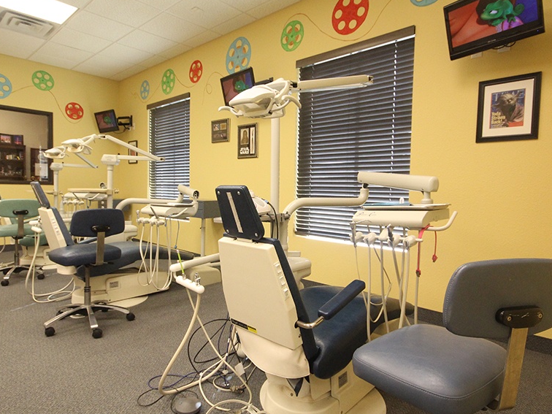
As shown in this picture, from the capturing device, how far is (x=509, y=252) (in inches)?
89.6

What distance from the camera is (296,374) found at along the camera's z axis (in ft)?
4.17

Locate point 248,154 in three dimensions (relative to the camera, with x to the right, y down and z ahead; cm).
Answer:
(-32, -60, 380)

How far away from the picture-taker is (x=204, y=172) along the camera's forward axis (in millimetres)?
4392

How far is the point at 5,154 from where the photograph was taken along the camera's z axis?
5.03 meters

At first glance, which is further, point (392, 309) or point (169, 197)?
point (169, 197)

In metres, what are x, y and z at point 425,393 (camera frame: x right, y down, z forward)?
(0.40, 0.50, 0.93)

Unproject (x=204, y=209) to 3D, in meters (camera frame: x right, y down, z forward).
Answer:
(-0.69, 0.02, 3.17)

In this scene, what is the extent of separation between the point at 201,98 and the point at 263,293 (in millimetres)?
3644

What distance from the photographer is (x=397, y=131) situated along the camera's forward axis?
9.18 feet

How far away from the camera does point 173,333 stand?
2364 millimetres

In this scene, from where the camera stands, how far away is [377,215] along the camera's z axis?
1.49 m

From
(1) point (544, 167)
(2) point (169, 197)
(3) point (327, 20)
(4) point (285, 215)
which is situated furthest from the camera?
(2) point (169, 197)

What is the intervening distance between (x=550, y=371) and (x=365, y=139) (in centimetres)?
198

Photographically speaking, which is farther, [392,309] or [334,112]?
[334,112]

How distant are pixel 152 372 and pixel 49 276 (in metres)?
2.63

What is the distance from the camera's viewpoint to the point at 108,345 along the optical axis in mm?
2162

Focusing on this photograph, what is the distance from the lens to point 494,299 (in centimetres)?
88

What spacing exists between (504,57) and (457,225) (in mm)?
1138

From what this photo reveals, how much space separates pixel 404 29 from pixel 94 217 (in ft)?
8.90

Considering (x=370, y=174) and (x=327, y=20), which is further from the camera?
(x=327, y=20)

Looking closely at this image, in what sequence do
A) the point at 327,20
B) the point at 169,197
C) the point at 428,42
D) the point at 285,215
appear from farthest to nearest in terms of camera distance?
1. the point at 169,197
2. the point at 327,20
3. the point at 428,42
4. the point at 285,215

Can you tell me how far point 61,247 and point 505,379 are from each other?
9.16 feet
